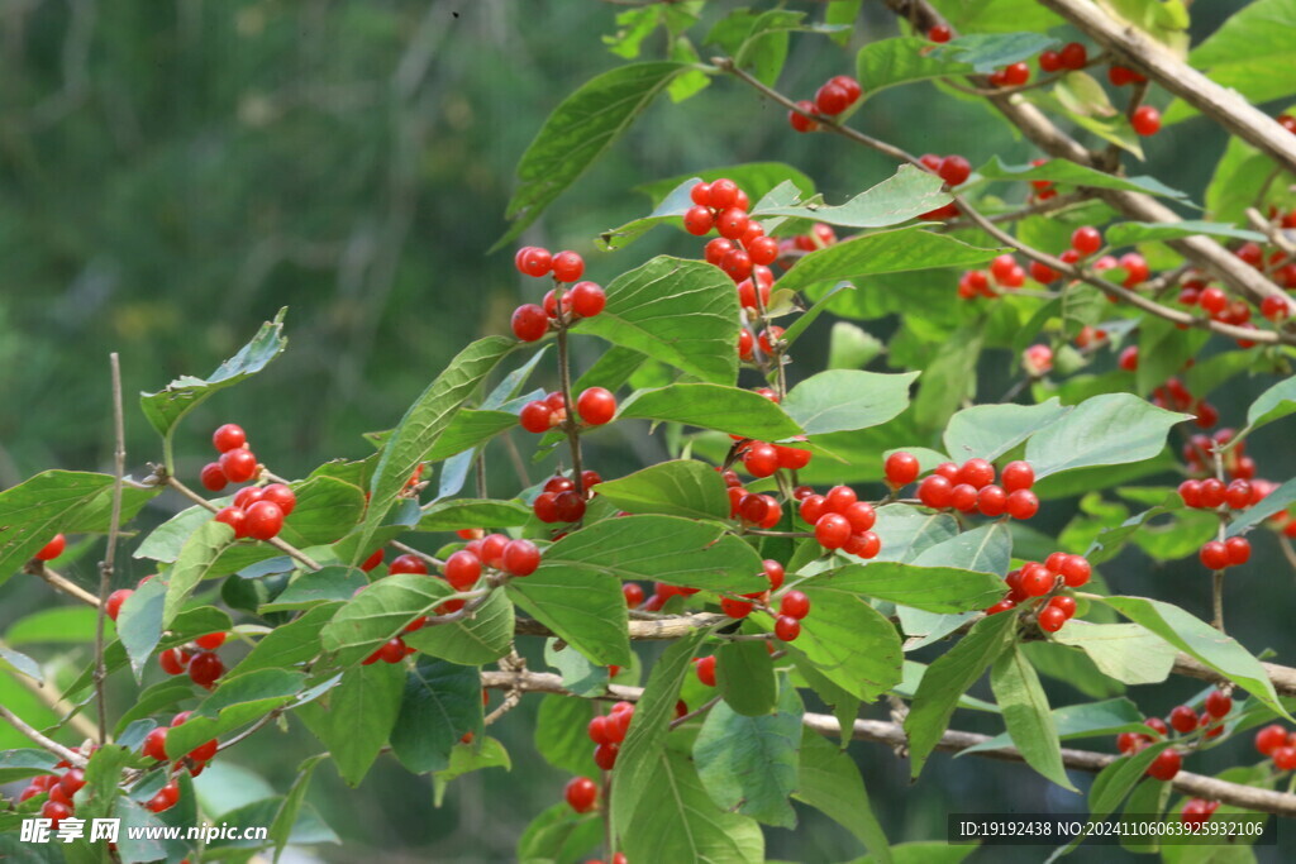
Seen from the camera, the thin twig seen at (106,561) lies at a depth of 361 mm.
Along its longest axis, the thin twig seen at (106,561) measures 70 mm.
